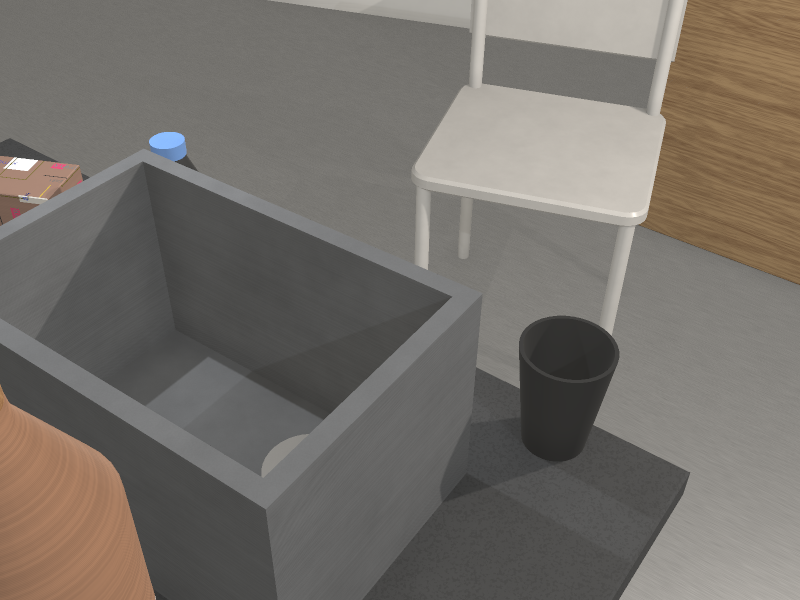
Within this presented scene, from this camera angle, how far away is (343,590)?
54.5 centimetres

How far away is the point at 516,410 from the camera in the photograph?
0.709m

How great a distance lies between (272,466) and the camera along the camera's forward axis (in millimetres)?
634

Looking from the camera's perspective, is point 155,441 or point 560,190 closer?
point 155,441

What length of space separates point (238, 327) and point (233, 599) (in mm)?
253

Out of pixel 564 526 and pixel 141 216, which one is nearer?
pixel 564 526

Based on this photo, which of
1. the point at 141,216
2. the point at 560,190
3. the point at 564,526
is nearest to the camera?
the point at 564,526

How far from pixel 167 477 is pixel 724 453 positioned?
1499mm

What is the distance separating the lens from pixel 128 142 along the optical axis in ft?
8.713

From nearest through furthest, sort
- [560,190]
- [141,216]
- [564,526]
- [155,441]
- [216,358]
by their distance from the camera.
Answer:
1. [155,441]
2. [564,526]
3. [141,216]
4. [216,358]
5. [560,190]

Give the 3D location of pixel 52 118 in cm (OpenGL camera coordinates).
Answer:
(-107.1, 55.9, -276.4)

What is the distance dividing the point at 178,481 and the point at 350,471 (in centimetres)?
9.1

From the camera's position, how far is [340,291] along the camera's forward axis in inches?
24.07

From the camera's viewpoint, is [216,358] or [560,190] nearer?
[216,358]

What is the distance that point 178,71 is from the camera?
3.028 m

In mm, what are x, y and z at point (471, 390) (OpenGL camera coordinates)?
(48, -61, -601)

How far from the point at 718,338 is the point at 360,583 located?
1627 mm

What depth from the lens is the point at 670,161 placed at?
2198mm

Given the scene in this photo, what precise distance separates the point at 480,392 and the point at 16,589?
0.460 metres

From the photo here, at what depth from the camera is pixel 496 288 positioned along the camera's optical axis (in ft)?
7.024

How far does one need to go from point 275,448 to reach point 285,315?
0.097 m

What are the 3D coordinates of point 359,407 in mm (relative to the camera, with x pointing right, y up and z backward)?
(-22, -57, -476)

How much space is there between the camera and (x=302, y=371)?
0.692 metres
